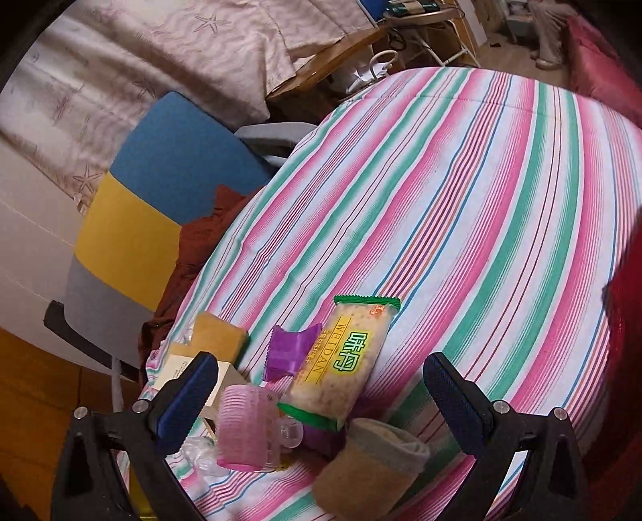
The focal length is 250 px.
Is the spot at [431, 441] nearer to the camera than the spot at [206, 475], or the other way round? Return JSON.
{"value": "spot at [431, 441]"}

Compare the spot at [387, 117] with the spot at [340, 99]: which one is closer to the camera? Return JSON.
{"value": "spot at [387, 117]"}

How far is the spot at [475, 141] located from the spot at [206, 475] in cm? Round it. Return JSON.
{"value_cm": 50}

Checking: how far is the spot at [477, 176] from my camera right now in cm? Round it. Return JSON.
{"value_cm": 18}

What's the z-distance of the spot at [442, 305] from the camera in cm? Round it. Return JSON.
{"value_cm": 17}

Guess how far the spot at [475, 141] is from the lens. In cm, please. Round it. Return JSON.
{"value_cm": 20}

